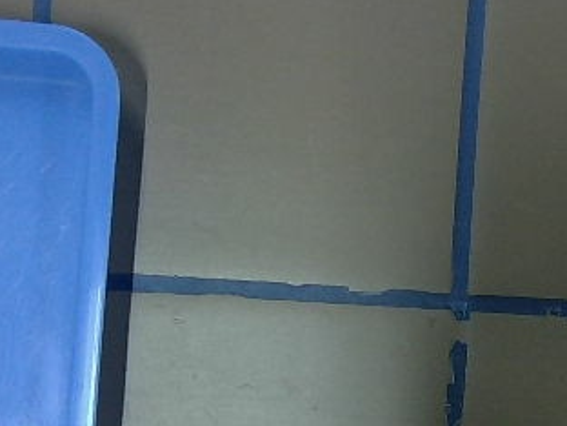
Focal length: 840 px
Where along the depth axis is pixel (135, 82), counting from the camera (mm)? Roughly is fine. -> approx. 487 millimetres
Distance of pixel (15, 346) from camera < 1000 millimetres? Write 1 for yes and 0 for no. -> 1
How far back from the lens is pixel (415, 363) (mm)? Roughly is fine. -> approx. 466 millimetres
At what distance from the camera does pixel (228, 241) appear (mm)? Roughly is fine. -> approx. 479 millimetres
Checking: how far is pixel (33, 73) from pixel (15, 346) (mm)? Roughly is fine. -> approx. 151 millimetres
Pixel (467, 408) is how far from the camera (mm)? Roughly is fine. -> approx. 462 millimetres
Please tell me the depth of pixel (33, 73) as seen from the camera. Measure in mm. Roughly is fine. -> approx. 485 millimetres
